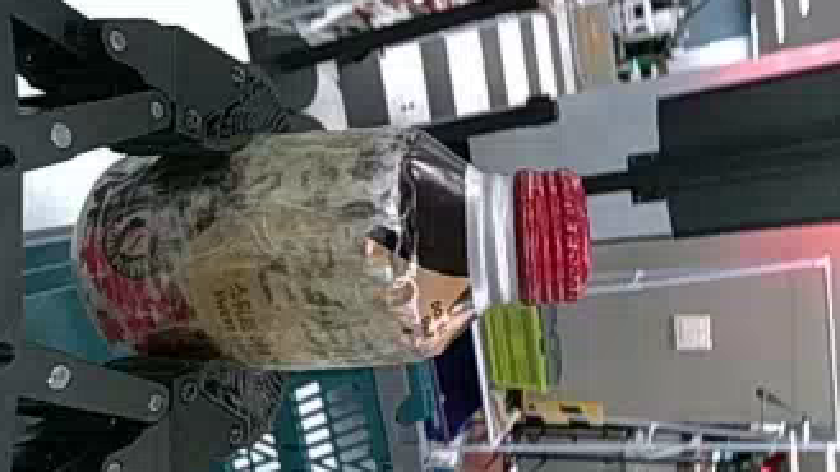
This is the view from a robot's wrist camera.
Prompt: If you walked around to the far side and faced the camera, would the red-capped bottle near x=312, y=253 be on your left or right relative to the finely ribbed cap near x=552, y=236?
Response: right

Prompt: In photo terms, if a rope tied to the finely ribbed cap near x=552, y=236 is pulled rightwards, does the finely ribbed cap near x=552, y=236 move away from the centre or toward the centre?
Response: away from the centre

